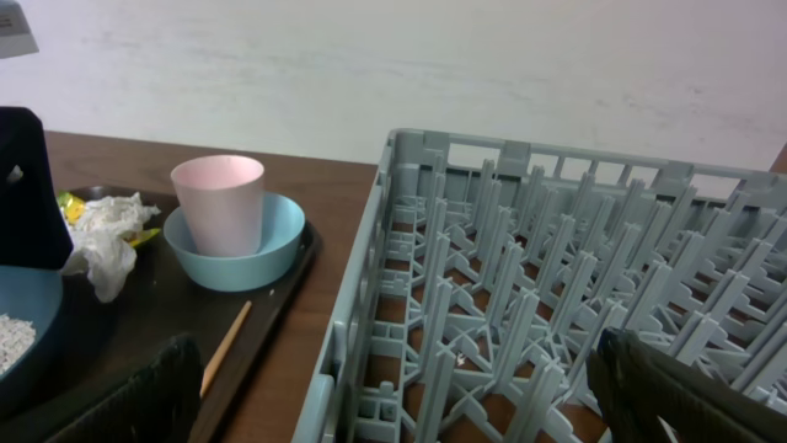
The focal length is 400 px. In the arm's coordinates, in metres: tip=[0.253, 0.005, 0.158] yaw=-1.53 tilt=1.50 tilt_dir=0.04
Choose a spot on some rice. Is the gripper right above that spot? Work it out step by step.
Rice: at (17, 332)
Spot straight below the gripper: below the picture
Offset right in the picture ≈ -0.254 m
Offset up in the picture ≈ 0.137 m
Picture right, in the arm's axes = (cos(yaw), sin(yaw)) = (cos(-1.53), sin(-1.53)) = (0.041, -0.999)
Picture up, in the arm's axes = (-sin(yaw), cos(yaw)) = (0.999, 0.041)
Move = offset right × picture right + offset up × picture up = -0.254 × (0.041, -0.999) + 0.137 × (0.999, 0.041) = (0.126, 0.259) m
Target = tip + move = (0.253, 0.005) + (0.126, 0.259) = (0.379, 0.264) m
Length of the move = √(0.126² + 0.259²) = 0.288 m
Lined up (within 0.02 m)? 0.288 ≥ 0.02, so no
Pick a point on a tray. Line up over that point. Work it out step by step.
Tray: at (162, 307)
Spot straight below the gripper: below the picture
Offset right in the picture ≈ -0.174 m
Offset up in the picture ≈ 0.177 m
Picture right, in the arm's axes = (cos(yaw), sin(yaw)) = (cos(-1.53), sin(-1.53)) = (0.041, -0.999)
Picture up, in the arm's axes = (-sin(yaw), cos(yaw)) = (0.999, 0.041)
Move = offset right × picture right + offset up × picture up = -0.174 × (0.041, -0.999) + 0.177 × (0.999, 0.041) = (0.170, 0.181) m
Target = tip + move = (0.253, 0.005) + (0.170, 0.181) = (0.423, 0.186) m
Length of the move = √(0.170² + 0.181²) = 0.248 m
Lined up before the move (within 0.02 m)? 0.248 ≥ 0.02, so no
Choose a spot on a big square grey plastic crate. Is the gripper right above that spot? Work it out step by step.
Big square grey plastic crate: at (523, 223)
Spot straight below the gripper: below the picture
Offset right in the picture ≈ 0.165 m
Offset up in the picture ≈ 0.348 m
Picture right, in the arm's axes = (cos(yaw), sin(yaw)) = (cos(-1.53), sin(-1.53)) = (0.041, -0.999)
Picture up, in the arm's axes = (-sin(yaw), cos(yaw)) = (0.999, 0.041)
Move = offset right × picture right + offset up × picture up = 0.165 × (0.041, -0.999) + 0.348 × (0.999, 0.041) = (0.354, -0.151) m
Target = tip + move = (0.253, 0.005) + (0.354, -0.151) = (0.607, -0.146) m
Length of the move = √(0.354² + (-0.151)²) = 0.385 m
Lined up (within 0.02 m)? 0.385 ≥ 0.02, so no
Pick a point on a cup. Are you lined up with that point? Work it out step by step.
Cup: at (223, 225)
Spot straight below the gripper: below the picture
Offset right in the picture ≈ -0.134 m
Offset up in the picture ≈ 0.220 m
Picture right, in the arm's axes = (cos(yaw), sin(yaw)) = (cos(-1.53), sin(-1.53)) = (0.041, -0.999)
Picture up, in the arm's axes = (-sin(yaw), cos(yaw)) = (0.999, 0.041)
Move = offset right × picture right + offset up × picture up = -0.134 × (0.041, -0.999) + 0.220 × (0.999, 0.041) = (0.214, 0.143) m
Target = tip + move = (0.253, 0.005) + (0.214, 0.143) = (0.467, 0.148) m
Length of the move = √(0.214² + 0.143²) = 0.257 m
Lined up (within 0.02 m)? 0.257 ≥ 0.02, so no
